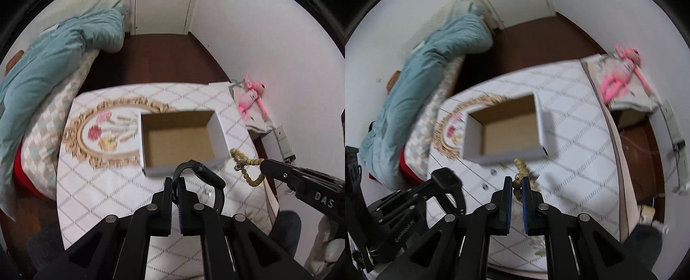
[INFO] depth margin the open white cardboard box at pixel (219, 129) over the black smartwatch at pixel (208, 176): 15.5 centimetres
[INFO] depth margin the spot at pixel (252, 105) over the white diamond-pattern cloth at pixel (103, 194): 50.1 centimetres
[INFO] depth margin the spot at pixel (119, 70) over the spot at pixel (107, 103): 69.2 centimetres
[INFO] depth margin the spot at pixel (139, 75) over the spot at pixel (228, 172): 71.6 centimetres
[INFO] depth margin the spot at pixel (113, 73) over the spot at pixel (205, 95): 60.2 centimetres
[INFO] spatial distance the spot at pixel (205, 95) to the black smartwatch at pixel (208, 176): 35.1 centimetres
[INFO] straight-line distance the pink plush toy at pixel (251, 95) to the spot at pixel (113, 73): 115.7 centimetres
